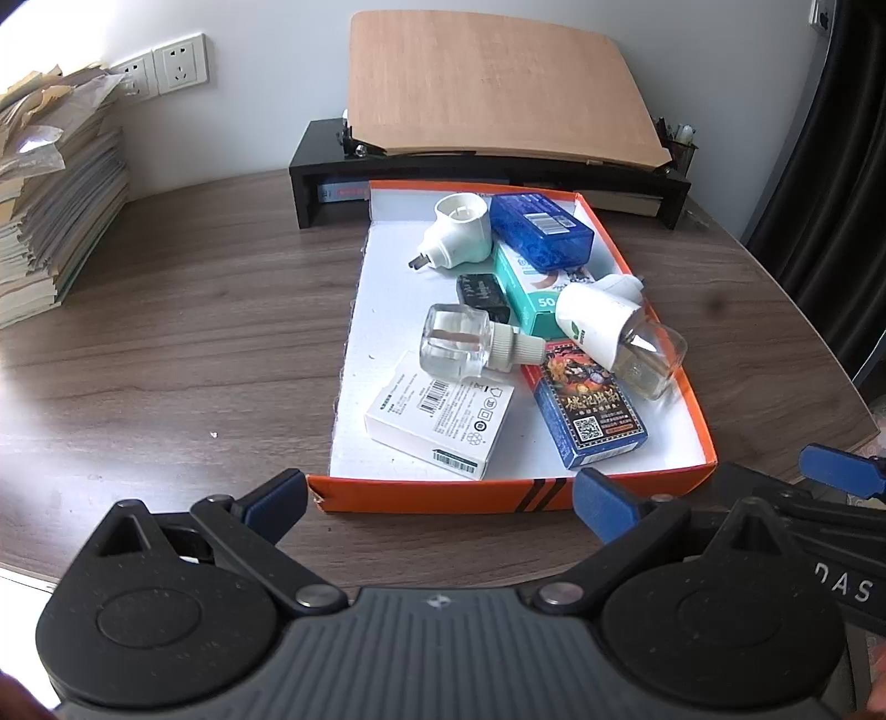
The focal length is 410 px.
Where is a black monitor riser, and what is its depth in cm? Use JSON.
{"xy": [488, 165], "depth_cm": 40.2}
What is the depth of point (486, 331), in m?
0.247
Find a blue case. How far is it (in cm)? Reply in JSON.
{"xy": [540, 224], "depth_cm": 31.9}
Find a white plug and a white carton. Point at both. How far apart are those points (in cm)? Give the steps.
White plug: at (459, 233), depth ≈ 33.9 cm
White carton: at (443, 423), depth ≈ 23.5 cm
Difference across the image ≈ 15.1 cm
Depth difference = 33.9 - 23.5 = 10.4 cm
Total distance = sqrt(difference across the image^2 + depth difference^2) = sqrt(15.1^2 + 10.4^2) = 18.3 cm
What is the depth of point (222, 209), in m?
0.463
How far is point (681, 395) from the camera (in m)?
0.242
